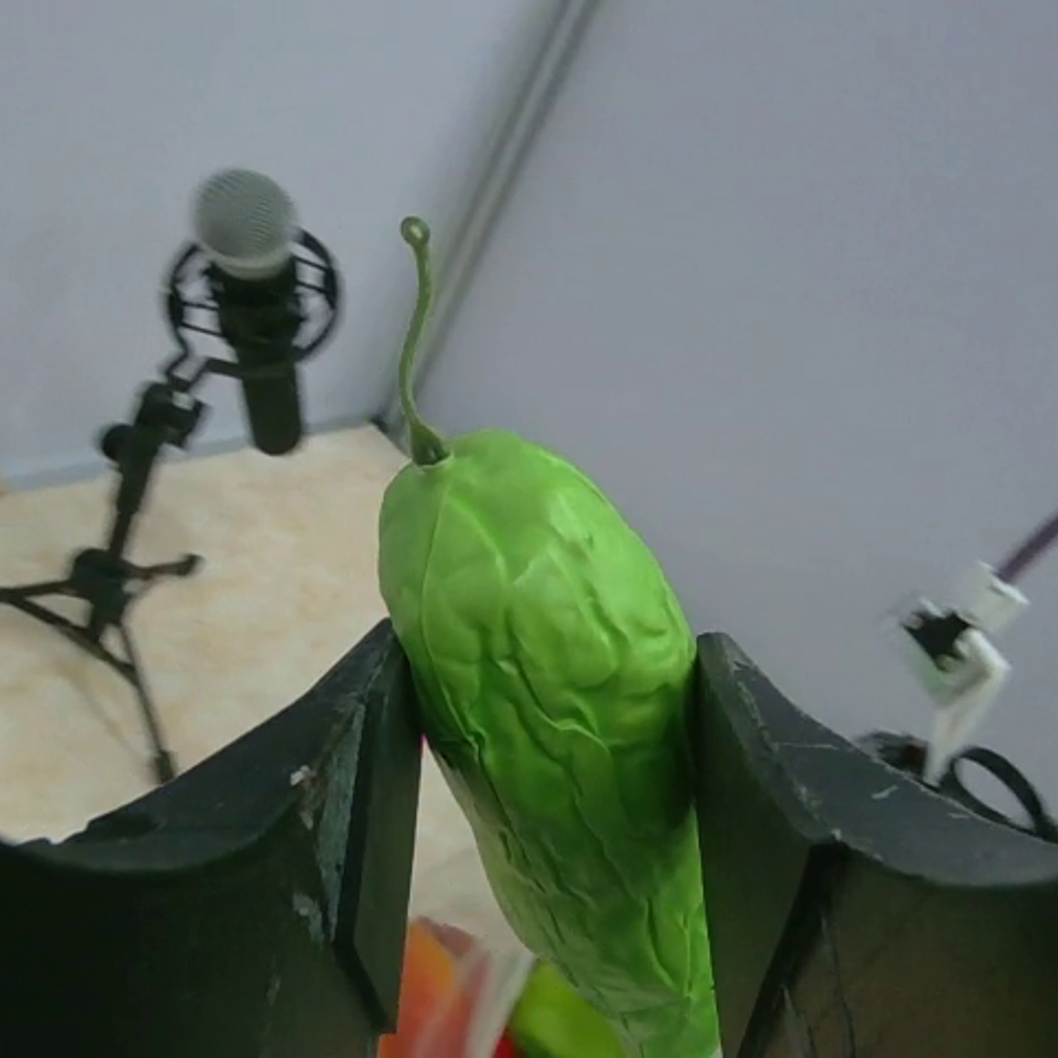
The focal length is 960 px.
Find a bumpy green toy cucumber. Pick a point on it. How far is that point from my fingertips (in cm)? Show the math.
Where the fingertips would meet: at (555, 653), depth ≈ 14.9 cm
Bumpy green toy cucumber: at (530, 600), depth ≈ 11.4 cm
Forward = object depth - fingertip depth = 11.4 - 14.9 = -3.5 cm
Right of the fingertips ≈ -0.3 cm
Down from the fingertips ≈ -1.1 cm
Total distance = √(forward² + right² + down²) = √((-3.5)² + (-0.3)² + (-1.1)²) = 3.7 cm
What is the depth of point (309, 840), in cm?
7.9
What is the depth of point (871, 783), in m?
0.086
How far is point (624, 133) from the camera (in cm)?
80.3
